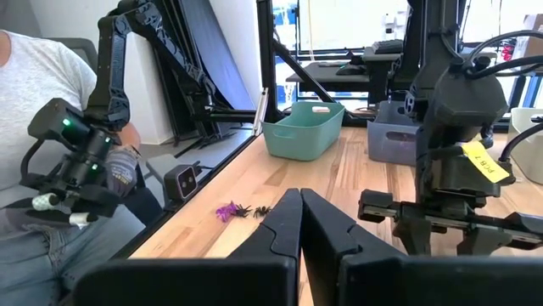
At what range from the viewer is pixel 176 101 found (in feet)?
9.906

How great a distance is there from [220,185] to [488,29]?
2.639 m

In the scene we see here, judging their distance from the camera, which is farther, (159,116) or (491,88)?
(159,116)

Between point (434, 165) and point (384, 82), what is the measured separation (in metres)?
0.887

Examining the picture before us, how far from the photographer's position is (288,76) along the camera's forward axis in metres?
0.855

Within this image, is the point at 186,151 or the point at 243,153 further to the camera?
the point at 186,151

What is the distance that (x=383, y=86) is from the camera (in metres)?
1.104

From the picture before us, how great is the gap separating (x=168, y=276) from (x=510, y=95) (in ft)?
9.387

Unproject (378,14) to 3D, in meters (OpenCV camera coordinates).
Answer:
(1.034, -1.397, 2.766)

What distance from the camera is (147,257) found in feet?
1.126

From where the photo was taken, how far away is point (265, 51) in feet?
2.449

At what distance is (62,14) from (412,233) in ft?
11.691

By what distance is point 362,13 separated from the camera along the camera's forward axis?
2791 millimetres

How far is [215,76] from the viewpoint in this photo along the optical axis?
3.057 m

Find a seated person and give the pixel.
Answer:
(42, 102)

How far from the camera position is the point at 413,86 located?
394mm

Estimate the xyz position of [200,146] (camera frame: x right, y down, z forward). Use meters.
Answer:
(-0.750, -0.068, 2.740)
